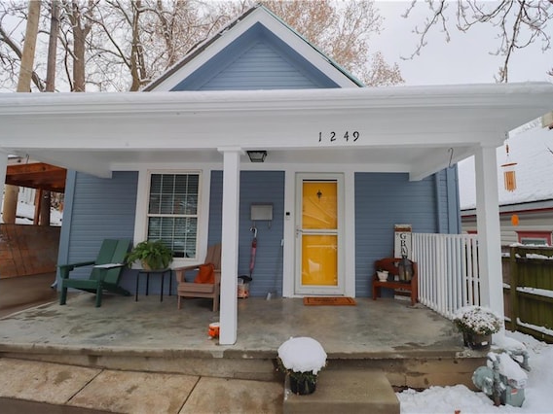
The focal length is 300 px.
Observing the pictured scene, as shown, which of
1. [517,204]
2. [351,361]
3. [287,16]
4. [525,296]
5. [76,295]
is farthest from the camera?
[287,16]

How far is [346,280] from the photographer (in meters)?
4.76

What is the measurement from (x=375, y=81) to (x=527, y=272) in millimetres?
9616

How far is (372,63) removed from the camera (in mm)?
11327

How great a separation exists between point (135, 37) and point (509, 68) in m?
9.53

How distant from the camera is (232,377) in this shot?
271 cm

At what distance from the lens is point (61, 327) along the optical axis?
336 cm

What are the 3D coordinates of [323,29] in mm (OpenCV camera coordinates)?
(1651, -6175, 10201)

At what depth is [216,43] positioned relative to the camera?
469cm

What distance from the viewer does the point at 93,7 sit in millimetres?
8756

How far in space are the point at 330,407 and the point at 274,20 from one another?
5.08 metres

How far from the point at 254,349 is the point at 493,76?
5.31 metres

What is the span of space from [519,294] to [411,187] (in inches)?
83.0

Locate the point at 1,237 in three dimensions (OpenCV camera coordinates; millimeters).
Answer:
(-6022, 670, 6711)

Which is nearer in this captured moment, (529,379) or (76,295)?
(529,379)

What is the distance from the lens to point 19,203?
14449 mm

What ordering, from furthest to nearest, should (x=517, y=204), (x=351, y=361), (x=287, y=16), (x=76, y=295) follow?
(x=287, y=16)
(x=517, y=204)
(x=76, y=295)
(x=351, y=361)

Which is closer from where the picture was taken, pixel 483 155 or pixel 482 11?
pixel 483 155

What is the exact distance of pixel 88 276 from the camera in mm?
5115

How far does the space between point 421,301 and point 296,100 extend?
3.49 metres

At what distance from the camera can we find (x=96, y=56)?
31.6ft

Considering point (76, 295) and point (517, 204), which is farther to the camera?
point (517, 204)

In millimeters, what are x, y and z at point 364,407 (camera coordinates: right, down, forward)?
(650, 1477, 2150)
